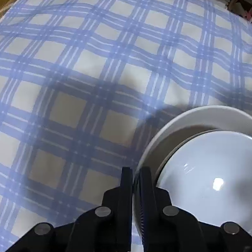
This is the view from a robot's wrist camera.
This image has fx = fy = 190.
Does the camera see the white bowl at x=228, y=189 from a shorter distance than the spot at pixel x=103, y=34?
Yes.
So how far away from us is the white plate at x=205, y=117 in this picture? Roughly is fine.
137 mm.
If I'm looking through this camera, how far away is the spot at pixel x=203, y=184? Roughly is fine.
131 mm.
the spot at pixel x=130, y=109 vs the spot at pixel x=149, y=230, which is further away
The spot at pixel x=130, y=109.
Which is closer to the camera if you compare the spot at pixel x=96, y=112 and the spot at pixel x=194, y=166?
The spot at pixel x=194, y=166.
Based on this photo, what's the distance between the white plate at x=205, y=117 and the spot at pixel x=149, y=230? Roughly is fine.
96 mm.
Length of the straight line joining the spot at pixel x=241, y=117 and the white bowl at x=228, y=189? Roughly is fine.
58 mm.
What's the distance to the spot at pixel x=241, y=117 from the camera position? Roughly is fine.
134 mm.
